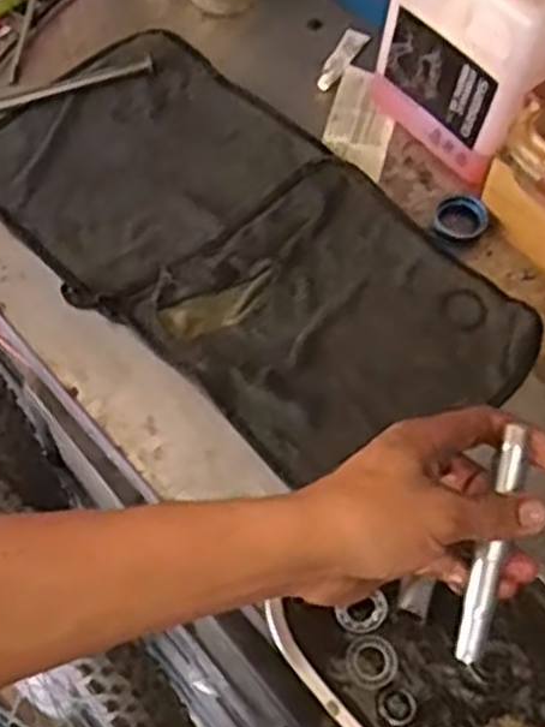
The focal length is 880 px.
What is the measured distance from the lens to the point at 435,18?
605 mm

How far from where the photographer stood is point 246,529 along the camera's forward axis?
394 millimetres

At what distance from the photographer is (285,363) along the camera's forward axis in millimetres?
618

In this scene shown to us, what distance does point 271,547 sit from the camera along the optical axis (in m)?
0.40

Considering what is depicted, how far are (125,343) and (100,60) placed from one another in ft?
0.86

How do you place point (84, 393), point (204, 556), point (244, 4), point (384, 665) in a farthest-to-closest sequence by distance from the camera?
1. point (244, 4)
2. point (84, 393)
3. point (384, 665)
4. point (204, 556)

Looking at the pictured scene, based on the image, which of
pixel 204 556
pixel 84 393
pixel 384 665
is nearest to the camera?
pixel 204 556

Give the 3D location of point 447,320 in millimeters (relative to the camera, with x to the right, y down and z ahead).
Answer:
(126, -31, 641)

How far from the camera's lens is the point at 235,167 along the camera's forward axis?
0.68 metres

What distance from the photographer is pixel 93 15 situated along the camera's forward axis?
0.76m

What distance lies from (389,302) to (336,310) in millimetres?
40

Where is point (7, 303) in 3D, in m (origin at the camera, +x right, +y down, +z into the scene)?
(-0.192, -0.043, 0.630)

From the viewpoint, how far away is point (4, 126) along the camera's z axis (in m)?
0.69

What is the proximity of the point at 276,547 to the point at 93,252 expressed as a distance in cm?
32.8

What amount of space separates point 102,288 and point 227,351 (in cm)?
10.5

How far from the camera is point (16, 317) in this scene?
626 mm

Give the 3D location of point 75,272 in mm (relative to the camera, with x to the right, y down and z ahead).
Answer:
(-144, -66, 634)

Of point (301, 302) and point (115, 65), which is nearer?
point (301, 302)

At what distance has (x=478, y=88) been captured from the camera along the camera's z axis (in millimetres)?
622

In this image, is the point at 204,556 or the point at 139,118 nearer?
the point at 204,556

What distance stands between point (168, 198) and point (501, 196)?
0.810 feet

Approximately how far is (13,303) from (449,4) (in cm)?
36.3

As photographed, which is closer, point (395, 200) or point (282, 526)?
point (282, 526)
